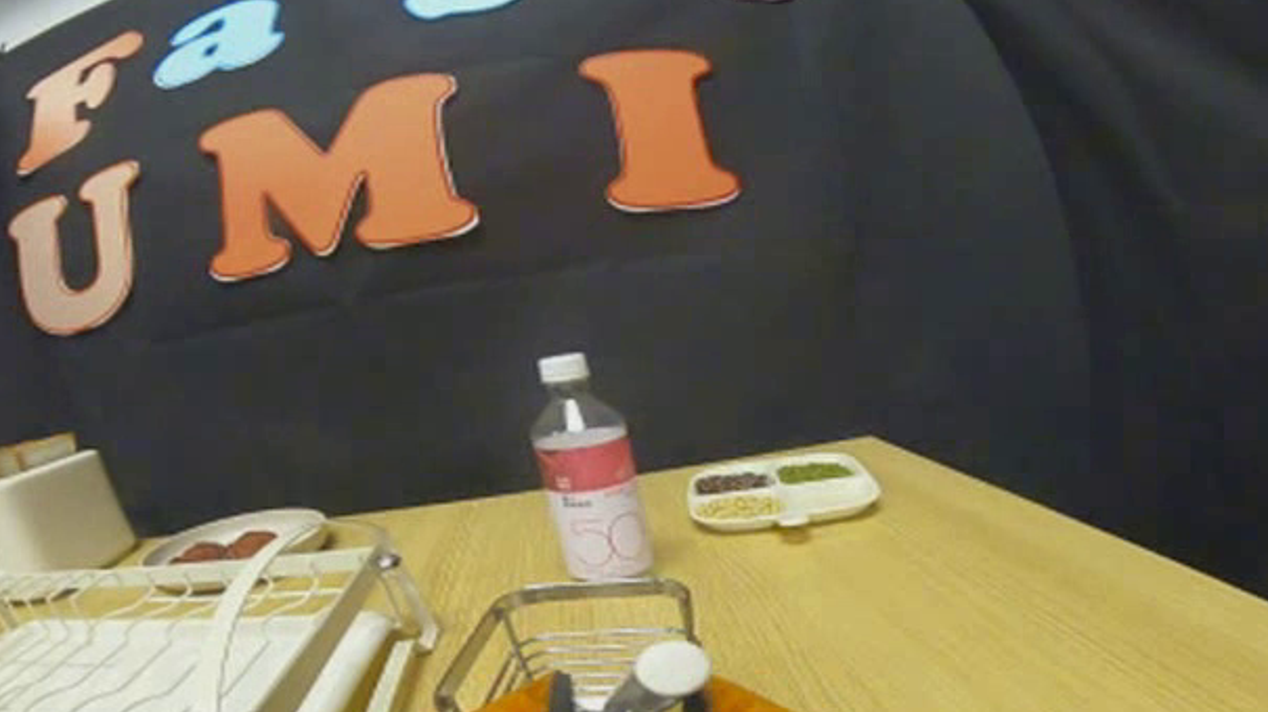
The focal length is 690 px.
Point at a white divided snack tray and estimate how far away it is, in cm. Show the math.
Location: (782, 491)
Edges: (684, 502), (878, 483)
Size in pixels = √((878 - 684)² + (502 - 483)²) = 195 px
Physical size ≈ 16.7 cm
Depth = focal length × physical size / size in pixels = 690 × 16.7 / 195 = 59.1 cm
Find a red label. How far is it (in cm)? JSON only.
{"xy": [587, 476], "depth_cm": 42.8}
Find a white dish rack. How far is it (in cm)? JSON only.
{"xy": [84, 675], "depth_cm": 34.5}
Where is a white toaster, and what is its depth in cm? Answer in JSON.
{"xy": [38, 512], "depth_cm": 49.9}
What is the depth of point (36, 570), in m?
0.48
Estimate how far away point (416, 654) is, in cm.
39.9
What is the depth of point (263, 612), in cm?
47.2
